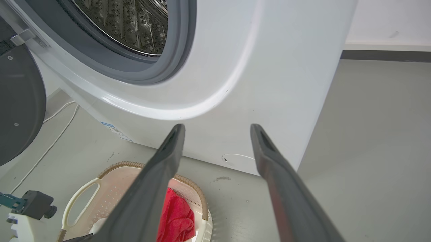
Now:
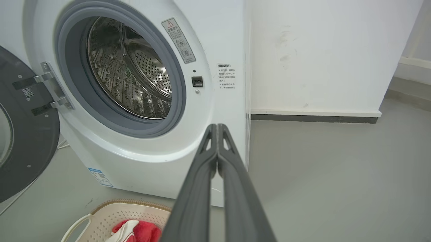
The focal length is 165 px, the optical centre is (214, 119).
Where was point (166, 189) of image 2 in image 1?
[186, 150]
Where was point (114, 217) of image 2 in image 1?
[129, 179]
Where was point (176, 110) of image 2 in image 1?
[176, 26]
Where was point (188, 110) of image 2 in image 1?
[201, 23]
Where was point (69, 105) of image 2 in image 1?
[40, 41]
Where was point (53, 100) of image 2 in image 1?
[15, 34]
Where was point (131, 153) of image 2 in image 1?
[134, 106]
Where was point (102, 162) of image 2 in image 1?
[109, 116]
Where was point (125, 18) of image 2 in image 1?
out of view
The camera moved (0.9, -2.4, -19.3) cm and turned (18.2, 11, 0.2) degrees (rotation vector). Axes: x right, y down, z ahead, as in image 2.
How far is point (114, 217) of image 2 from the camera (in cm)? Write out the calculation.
Match in image 1: (129, 179)
Lens distortion: small
Without the rotation = (129, 179) rotated by (-18.2, -11, -0.2) degrees = (59, 266)
Disparity in x = 59 - 114 = -55 px
Pixels from centre = 59 - 214 = -155 px
Depth = (focal length · move right - pixels from centre · move ahead) / disparity = (165 · 0.9 - (-155) · (-19.3)) / (-55) = (148.5 - 2991.5) / (-55) = -2843 / (-55) = 51.7 cm
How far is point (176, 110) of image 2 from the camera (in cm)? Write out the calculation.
Match in image 1: (176, 26)
Lens distortion: small
Without the rotation = (176, 26) rotated by (-18.2, -11, -0.2) degrees = (147, 83)
Disparity in x = 147 - 176 = -29 px
Pixels from centre = 147 - 214 = -67 px
Depth = (focal length · move right - pixels from centre · move ahead) / disparity = (165 · 0.9 - (-67) · (-19.3)) / (-29) = (148.5 - 1293.1) / (-29) = -1144.6 / (-29) = 39.5 cm
